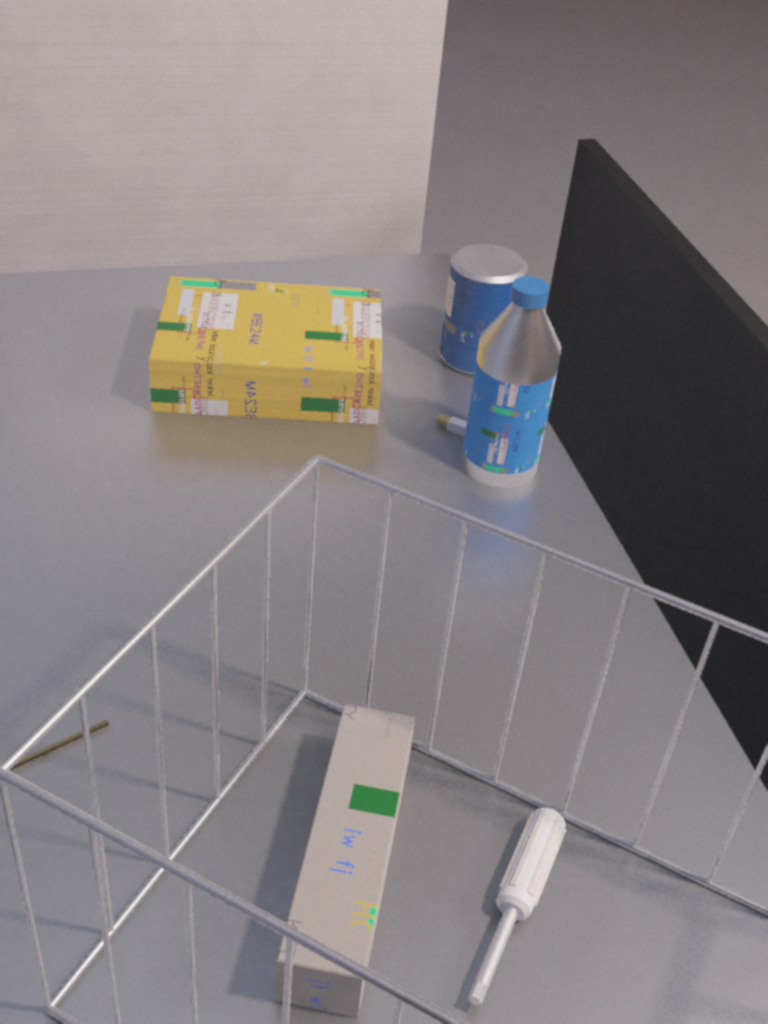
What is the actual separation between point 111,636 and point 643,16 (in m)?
3.963

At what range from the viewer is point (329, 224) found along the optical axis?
1454 millimetres

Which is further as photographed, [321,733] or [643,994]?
[321,733]

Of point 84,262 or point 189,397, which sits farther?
point 84,262

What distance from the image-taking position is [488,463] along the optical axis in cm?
101.8

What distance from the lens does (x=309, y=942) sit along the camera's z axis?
0.456m

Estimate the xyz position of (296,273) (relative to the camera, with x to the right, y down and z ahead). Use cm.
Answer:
(-9.7, -26.3, 129.5)

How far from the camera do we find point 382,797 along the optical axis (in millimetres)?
715

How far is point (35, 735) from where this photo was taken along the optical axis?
20.54 inches

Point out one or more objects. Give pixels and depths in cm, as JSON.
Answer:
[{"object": "plug", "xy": [452, 424], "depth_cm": 108.3}, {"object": "bottle", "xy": [512, 390], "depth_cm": 96.6}]

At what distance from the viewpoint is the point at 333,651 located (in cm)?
86.5

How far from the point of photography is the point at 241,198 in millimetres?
1404

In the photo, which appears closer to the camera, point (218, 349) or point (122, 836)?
point (122, 836)

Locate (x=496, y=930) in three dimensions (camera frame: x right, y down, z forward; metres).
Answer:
(0.066, 0.245, 0.687)

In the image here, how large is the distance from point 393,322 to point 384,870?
2.253 feet

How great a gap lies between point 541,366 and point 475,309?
0.182m

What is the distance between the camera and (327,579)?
92.3 centimetres

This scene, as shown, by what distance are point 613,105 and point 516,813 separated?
3.109m
